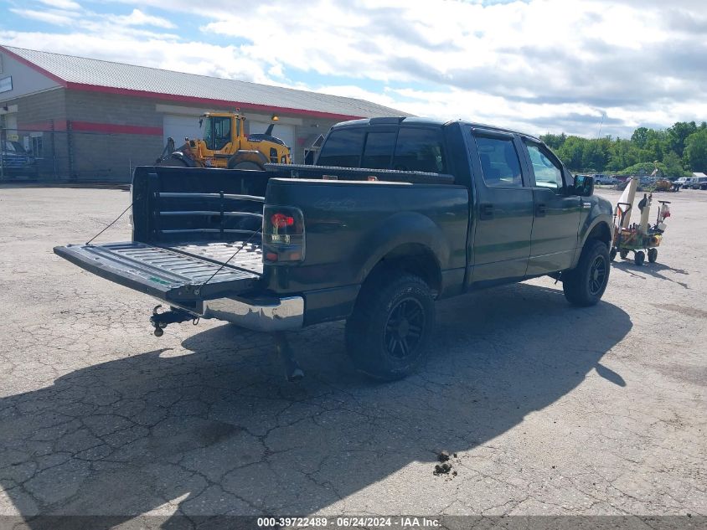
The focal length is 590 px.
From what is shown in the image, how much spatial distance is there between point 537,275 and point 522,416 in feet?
8.39

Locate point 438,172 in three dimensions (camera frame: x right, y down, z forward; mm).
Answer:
(780, -853, 5454)

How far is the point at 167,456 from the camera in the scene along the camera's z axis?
11.5 ft

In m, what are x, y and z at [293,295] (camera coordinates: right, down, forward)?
(-0.40, 0.21, 3.95)

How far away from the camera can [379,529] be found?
2942mm

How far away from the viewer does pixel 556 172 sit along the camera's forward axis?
671 cm

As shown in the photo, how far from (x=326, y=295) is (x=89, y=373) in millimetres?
2082

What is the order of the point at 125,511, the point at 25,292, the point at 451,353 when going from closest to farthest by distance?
the point at 125,511, the point at 451,353, the point at 25,292

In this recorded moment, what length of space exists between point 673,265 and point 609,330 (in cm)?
577

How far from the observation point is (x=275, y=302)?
3836 millimetres

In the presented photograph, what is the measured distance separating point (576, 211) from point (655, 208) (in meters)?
24.4

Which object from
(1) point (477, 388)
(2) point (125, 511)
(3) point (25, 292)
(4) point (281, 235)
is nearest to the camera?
(2) point (125, 511)

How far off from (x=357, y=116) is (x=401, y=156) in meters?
33.1

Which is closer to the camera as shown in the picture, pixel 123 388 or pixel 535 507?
pixel 535 507

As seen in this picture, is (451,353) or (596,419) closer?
(596,419)

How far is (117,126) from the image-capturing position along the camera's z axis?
29070 mm

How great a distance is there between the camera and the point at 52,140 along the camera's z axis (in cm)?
2801

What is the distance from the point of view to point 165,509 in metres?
3.01

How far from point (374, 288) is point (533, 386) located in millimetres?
1576

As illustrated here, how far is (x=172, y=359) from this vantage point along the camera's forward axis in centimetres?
512

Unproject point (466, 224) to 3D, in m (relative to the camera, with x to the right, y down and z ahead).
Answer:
(0.99, -0.36, 5.25)

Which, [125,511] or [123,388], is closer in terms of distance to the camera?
[125,511]

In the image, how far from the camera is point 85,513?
2941mm
